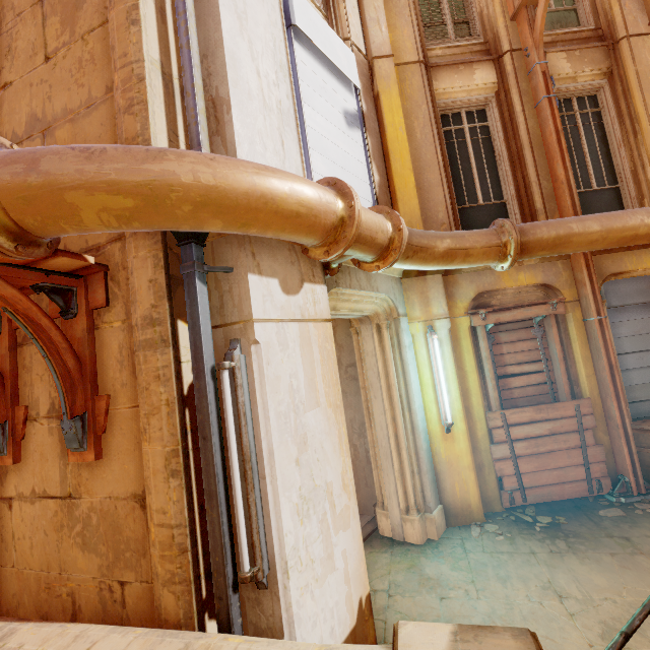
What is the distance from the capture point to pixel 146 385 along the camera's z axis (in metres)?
2.38

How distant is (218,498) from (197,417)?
561 millimetres

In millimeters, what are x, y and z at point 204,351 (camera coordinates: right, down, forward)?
(-863, 193, 2330)

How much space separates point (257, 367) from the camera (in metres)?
2.54

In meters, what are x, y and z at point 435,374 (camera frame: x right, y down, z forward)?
(1.72, 0.77, 5.06)

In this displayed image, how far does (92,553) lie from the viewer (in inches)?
103

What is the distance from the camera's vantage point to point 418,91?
5.95 meters

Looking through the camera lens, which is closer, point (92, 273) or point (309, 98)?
point (92, 273)

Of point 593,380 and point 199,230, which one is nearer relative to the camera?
point 199,230

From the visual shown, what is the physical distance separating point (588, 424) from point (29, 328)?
23.7 ft

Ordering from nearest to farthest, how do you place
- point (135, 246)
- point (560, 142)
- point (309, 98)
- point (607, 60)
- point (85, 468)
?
1. point (135, 246)
2. point (85, 468)
3. point (309, 98)
4. point (560, 142)
5. point (607, 60)

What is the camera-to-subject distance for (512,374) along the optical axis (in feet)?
18.8

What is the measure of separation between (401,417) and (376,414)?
39cm

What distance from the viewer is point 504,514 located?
502cm

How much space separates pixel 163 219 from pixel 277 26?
344 cm

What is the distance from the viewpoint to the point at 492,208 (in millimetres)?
6203

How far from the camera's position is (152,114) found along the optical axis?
262 cm

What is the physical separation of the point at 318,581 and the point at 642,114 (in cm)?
899

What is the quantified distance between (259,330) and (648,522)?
19.0 feet

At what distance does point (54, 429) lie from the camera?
2.85 meters

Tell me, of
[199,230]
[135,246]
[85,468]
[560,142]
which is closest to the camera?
[199,230]

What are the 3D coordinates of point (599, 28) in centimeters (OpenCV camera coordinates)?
(538, -579, 636)

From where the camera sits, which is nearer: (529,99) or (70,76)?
(70,76)
